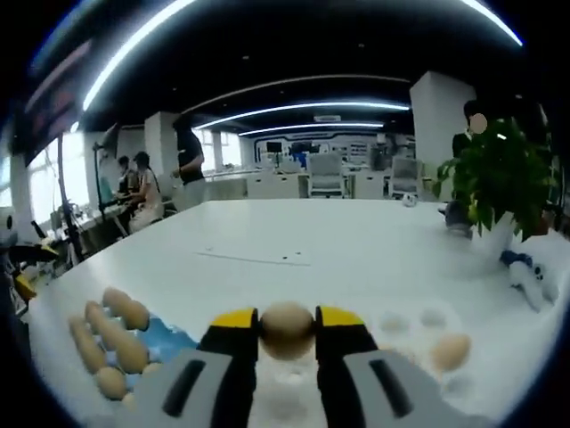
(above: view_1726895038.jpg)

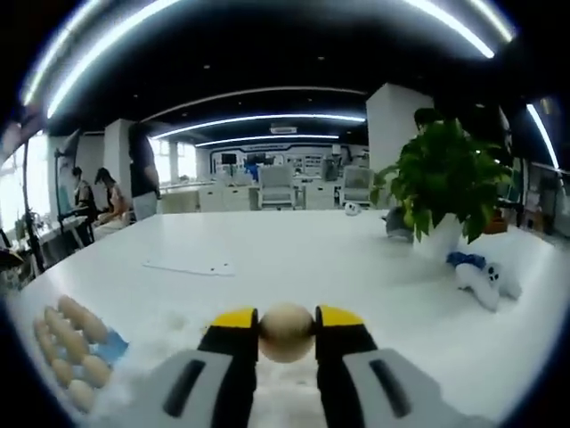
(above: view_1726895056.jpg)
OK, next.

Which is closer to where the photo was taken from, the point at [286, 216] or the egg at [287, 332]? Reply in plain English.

Pretty sure it's the egg at [287, 332].

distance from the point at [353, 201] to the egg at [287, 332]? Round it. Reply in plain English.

Around 103 inches.

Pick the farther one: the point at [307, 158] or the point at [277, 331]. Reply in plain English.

I think the point at [307, 158].

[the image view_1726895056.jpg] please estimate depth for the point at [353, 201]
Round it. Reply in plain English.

Estimated at 99 inches.

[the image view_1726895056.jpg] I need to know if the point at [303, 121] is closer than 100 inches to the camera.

no

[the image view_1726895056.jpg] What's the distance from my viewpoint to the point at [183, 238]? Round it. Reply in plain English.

22 inches or so.

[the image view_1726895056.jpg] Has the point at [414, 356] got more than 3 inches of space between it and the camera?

yes

